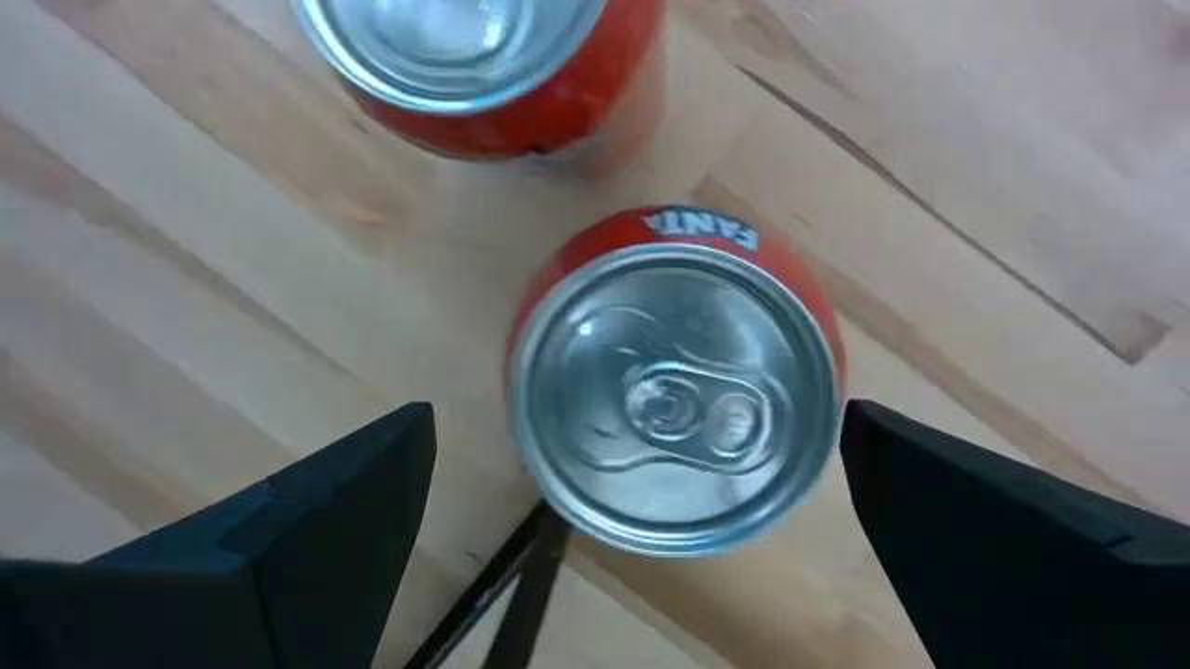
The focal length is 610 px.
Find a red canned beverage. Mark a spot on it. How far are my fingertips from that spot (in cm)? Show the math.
Where the fingertips would meet: at (649, 439), depth ≈ 10.9 cm
Red canned beverage: at (675, 368), depth ≈ 9.7 cm
Ahead = object depth - fingertip depth = 9.7 - 10.9 = -1.2 cm
Right of the fingertips ≈ 0.3 cm
Down from the fingertips ≈ -1.3 cm
Total distance = √(ahead² + right² + down²) = √((-1.2)² + 0.3² + (-1.3)²) = 1.8 cm
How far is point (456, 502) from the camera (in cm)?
24.9
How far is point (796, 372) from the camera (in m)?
0.10
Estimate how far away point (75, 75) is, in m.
0.24
